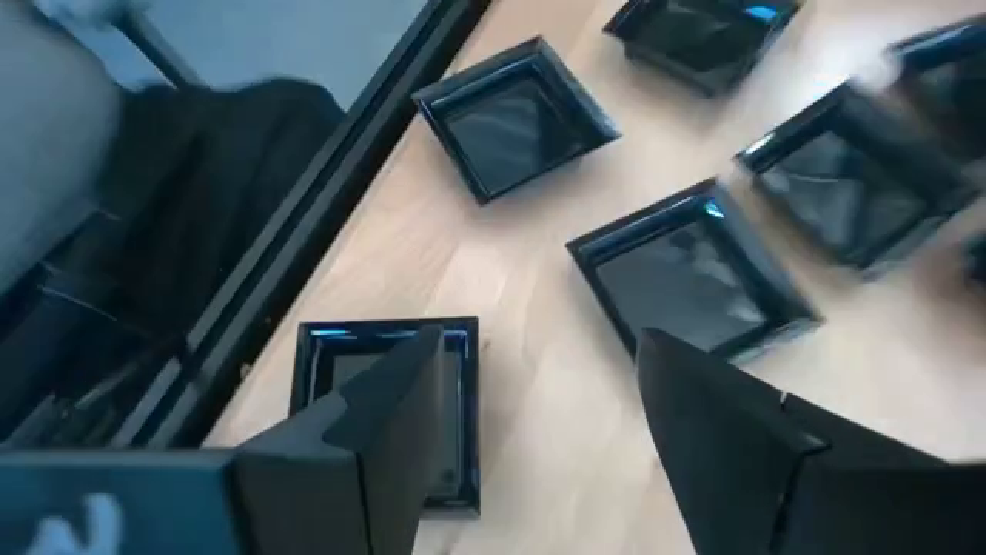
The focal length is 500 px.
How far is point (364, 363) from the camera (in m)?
0.164
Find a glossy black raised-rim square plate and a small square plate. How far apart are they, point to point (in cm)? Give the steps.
Glossy black raised-rim square plate: pixel (854, 176), depth: about 17.9 cm
Small square plate: pixel (341, 346), depth: about 16.7 cm
Offset in the image plane: about 19.1 cm
Depth offset = 17.9 - 16.7 = 1.2 cm
Distance = sqrt(offset in the image plane^2 + depth offset^2) = sqrt(19.1^2 + 1.2^2) = 19.1 cm
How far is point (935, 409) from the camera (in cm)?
15.6
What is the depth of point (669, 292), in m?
0.167
